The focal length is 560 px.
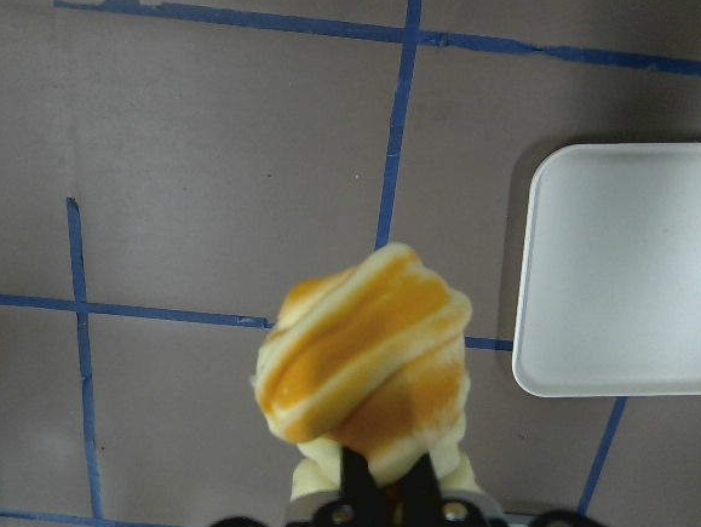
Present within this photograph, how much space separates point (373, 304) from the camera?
5.81 inches

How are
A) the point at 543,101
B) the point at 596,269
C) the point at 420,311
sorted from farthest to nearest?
1. the point at 596,269
2. the point at 543,101
3. the point at 420,311

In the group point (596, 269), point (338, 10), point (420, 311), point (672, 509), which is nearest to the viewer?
point (420, 311)

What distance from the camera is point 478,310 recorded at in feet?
1.560

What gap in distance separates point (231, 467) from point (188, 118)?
1.068 feet

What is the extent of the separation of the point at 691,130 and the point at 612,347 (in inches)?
7.30

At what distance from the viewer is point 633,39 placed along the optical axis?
0.397 metres

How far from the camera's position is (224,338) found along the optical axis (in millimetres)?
483

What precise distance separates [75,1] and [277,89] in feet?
0.487

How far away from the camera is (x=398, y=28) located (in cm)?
39.2

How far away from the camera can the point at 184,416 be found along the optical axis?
513mm

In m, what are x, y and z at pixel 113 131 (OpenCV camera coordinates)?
(-0.176, -0.098, 0.415)

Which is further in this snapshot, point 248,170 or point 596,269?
point 596,269

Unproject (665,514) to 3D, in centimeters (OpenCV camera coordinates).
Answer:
(31.4, 25.0, 56.4)

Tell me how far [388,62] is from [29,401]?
1.410 feet

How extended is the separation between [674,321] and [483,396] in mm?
172

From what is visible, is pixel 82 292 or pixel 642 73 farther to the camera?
pixel 82 292

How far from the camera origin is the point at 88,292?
1.527 ft

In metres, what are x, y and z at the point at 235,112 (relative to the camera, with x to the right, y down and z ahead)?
(-0.084, -0.111, 0.412)

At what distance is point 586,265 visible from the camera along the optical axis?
45.9cm

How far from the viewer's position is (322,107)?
1.350 feet

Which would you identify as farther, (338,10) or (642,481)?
(642,481)

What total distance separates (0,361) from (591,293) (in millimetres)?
511
